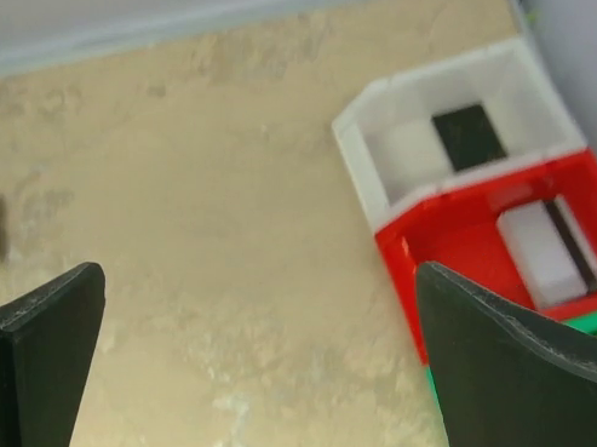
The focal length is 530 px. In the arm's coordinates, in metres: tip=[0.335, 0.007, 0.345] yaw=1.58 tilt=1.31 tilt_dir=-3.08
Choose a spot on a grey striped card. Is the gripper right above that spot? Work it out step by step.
Grey striped card: pixel (550, 248)
Going straight down, the gripper lands at: (328, 391)
Offset right in the image: about 0.196 m
Offset up in the image: about 0.111 m
Image right, in the arm's axes = (cos(yaw), sin(yaw)) = (cos(1.58), sin(1.58)) = (-0.009, 1.000)
Image up, in the arm's axes = (-sin(yaw), cos(yaw)) = (-1.000, -0.009)
Move = offset right * image right + offset up * image up = 0.196 * (-0.009, 1.000) + 0.111 * (-1.000, -0.009) = (-0.113, 0.195) m
Target = tip + move = (0.335, 0.007) + (-0.113, 0.195) = (0.222, 0.202) m
Distance to move = sqrt((-0.113)^2 + 0.195^2) = 0.225 m
Lined up (within 0.02 m)? 0.225 >= 0.02, so no
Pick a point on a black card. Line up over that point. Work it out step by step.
Black card: pixel (468, 137)
Going straight down, the gripper lands at: (328, 391)
Offset right in the image: about 0.148 m
Offset up in the image: about 0.236 m
Image right, in the arm's axes = (cos(yaw), sin(yaw)) = (cos(1.58), sin(1.58)) = (-0.009, 1.000)
Image up, in the arm's axes = (-sin(yaw), cos(yaw)) = (-1.000, -0.009)
Move = offset right * image right + offset up * image up = 0.148 * (-0.009, 1.000) + 0.236 * (-1.000, -0.009) = (-0.237, 0.146) m
Target = tip + move = (0.335, 0.007) + (-0.237, 0.146) = (0.098, 0.153) m
Distance to move = sqrt((-0.237)^2 + 0.146^2) = 0.278 m
Already lined up (within 0.02 m)? 0.278 >= 0.02, so no
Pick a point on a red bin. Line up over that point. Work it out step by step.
Red bin: pixel (395, 252)
Going straight down, the gripper lands at: (328, 391)
Offset right in the image: about 0.064 m
Offset up in the image: about 0.107 m
Image right, in the arm's axes = (cos(yaw), sin(yaw)) = (cos(1.58), sin(1.58)) = (-0.009, 1.000)
Image up, in the arm's axes = (-sin(yaw), cos(yaw)) = (-1.000, -0.009)
Move = offset right * image right + offset up * image up = 0.064 * (-0.009, 1.000) + 0.107 * (-1.000, -0.009) = (-0.108, 0.063) m
Target = tip + move = (0.335, 0.007) + (-0.108, 0.063) = (0.227, 0.070) m
Distance to move = sqrt((-0.108)^2 + 0.063^2) = 0.125 m
Already lined up (within 0.02 m)? 0.125 >= 0.02, so no
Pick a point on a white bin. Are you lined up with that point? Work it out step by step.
White bin: pixel (356, 161)
Going straight down, the gripper lands at: (328, 391)
Offset right in the image: about 0.037 m
Offset up in the image: about 0.200 m
Image right, in the arm's axes = (cos(yaw), sin(yaw)) = (cos(1.58), sin(1.58)) = (-0.009, 1.000)
Image up, in the arm's axes = (-sin(yaw), cos(yaw)) = (-1.000, -0.009)
Move = offset right * image right + offset up * image up = 0.037 * (-0.009, 1.000) + 0.200 * (-1.000, -0.009) = (-0.200, 0.035) m
Target = tip + move = (0.335, 0.007) + (-0.200, 0.035) = (0.135, 0.042) m
Distance to move = sqrt((-0.200)^2 + 0.035^2) = 0.203 m
Lined up (within 0.02 m)? 0.203 >= 0.02, so no
